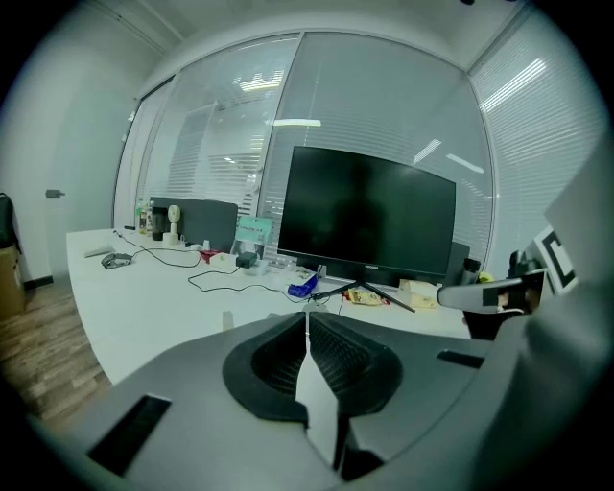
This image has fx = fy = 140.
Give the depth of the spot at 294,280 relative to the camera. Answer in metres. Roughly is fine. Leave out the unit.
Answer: 0.44
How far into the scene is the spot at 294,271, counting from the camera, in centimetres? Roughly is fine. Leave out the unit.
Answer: 51
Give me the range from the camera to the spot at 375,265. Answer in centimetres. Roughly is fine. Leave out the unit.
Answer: 42
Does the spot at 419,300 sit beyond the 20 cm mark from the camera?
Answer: Yes
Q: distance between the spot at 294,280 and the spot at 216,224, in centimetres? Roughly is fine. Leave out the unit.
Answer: 46
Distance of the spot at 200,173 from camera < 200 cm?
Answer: Yes
